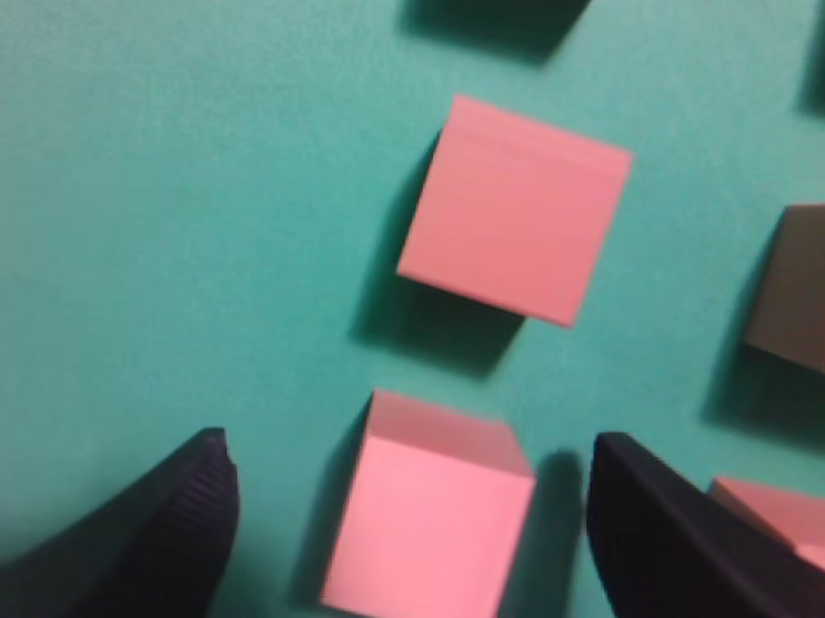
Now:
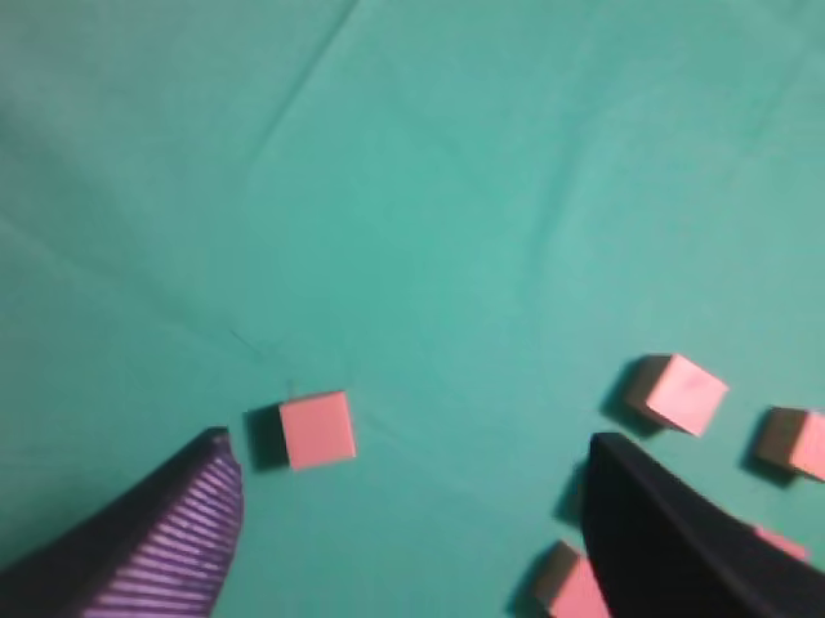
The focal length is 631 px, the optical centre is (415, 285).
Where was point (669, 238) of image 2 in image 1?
out of view
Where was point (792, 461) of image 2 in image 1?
out of view
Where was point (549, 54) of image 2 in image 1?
out of view
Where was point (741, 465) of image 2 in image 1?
out of view
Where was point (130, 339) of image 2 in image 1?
out of view
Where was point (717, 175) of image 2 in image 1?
out of view
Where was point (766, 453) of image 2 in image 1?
out of view
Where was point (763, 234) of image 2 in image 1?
out of view
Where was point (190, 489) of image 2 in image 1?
on the gripper
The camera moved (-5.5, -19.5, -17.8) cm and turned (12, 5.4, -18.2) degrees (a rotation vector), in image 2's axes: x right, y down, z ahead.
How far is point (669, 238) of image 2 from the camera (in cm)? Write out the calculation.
In image 1: out of view, so can't triangulate
Depth ≈ 34.7 cm
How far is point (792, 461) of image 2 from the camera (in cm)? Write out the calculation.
In image 1: out of view, so can't triangulate
Depth ≈ 31.9 cm
